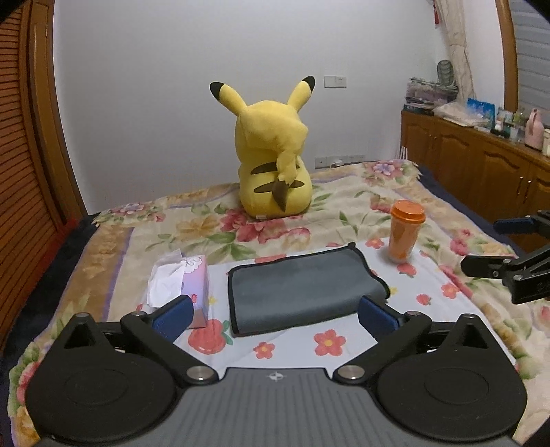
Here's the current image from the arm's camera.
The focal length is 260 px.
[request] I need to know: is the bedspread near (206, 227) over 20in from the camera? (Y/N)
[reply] Y
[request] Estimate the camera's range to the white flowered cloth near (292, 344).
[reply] 15.7in
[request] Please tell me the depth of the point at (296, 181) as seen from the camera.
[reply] 30.1in
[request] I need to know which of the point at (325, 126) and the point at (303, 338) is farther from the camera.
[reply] the point at (325, 126)
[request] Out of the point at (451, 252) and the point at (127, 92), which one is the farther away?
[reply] the point at (127, 92)
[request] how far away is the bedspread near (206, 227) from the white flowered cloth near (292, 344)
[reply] 20.1in
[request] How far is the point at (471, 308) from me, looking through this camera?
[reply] 15.7in
